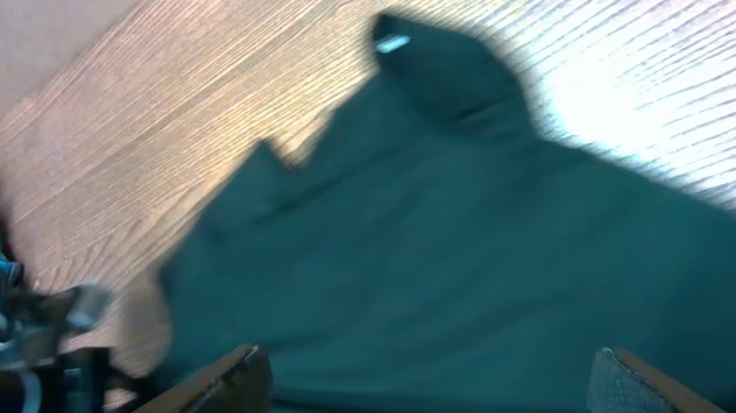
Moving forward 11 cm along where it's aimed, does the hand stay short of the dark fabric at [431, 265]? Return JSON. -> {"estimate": true}
